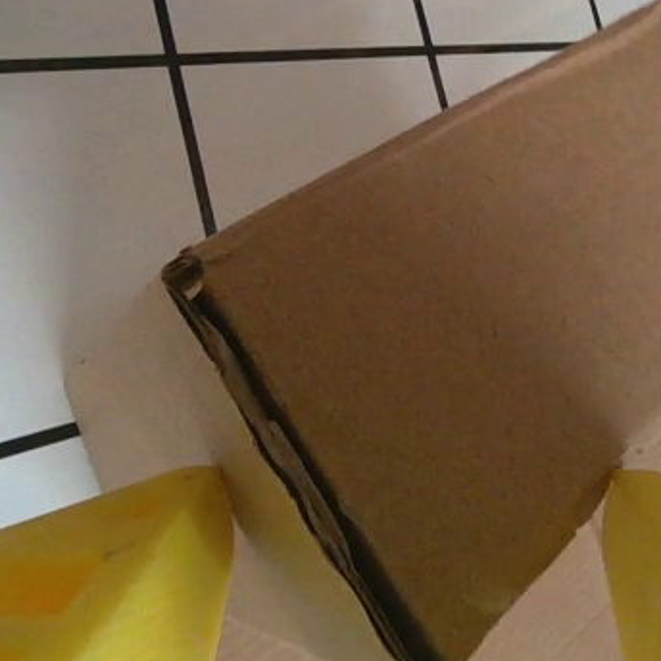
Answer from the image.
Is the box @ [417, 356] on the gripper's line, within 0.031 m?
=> yes
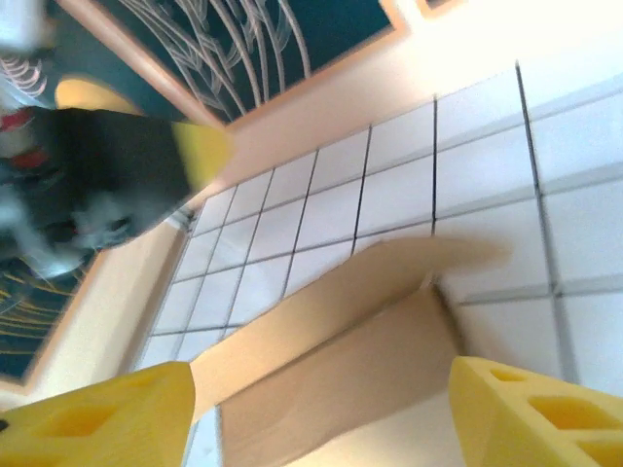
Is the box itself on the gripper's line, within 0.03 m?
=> no
